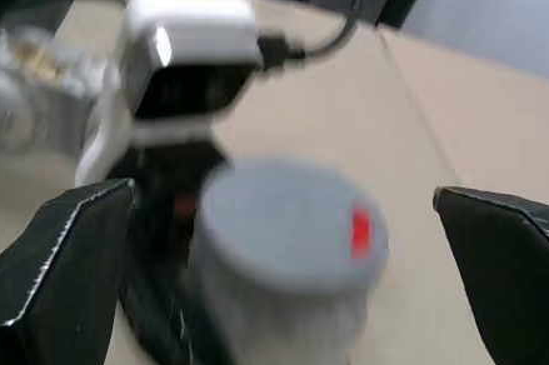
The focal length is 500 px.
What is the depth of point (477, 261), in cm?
8.9
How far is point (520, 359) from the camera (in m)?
0.08
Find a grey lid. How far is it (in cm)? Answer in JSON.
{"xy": [289, 224], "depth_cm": 11.9}
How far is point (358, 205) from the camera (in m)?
0.13
